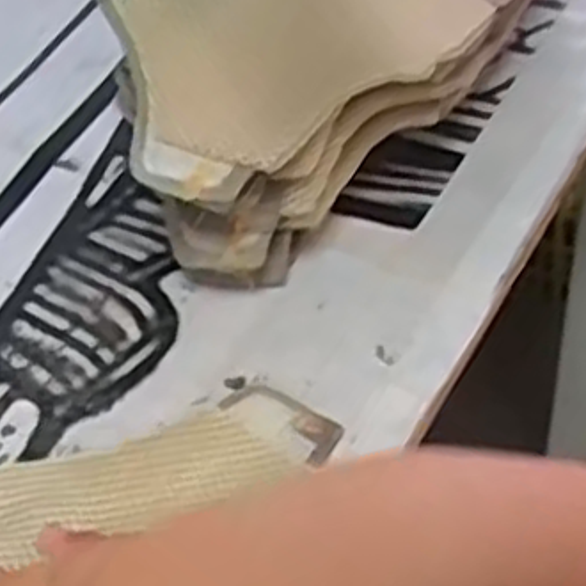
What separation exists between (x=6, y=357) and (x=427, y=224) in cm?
17.6

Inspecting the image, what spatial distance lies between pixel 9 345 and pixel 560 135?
0.244m

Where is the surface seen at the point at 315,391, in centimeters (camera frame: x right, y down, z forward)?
(0.8, 3.5, 41.1)

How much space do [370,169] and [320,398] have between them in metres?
0.124

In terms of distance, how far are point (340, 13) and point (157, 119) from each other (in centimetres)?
8.2

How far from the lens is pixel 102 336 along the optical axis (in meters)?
0.439

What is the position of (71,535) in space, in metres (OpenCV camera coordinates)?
(-0.070, 0.077, 0.360)

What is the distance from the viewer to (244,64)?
42.3 centimetres

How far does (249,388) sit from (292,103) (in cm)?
10.3

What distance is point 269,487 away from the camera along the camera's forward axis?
1.020 ft

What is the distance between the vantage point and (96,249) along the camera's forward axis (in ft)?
1.553

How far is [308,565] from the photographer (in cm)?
28.1

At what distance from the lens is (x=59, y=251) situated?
0.473 m

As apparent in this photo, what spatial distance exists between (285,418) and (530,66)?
0.221 m

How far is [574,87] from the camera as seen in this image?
516 mm

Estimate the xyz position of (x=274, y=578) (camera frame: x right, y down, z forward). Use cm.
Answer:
(-0.5, 7.0, 28.1)

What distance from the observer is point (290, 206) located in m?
0.424

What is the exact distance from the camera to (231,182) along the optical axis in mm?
397
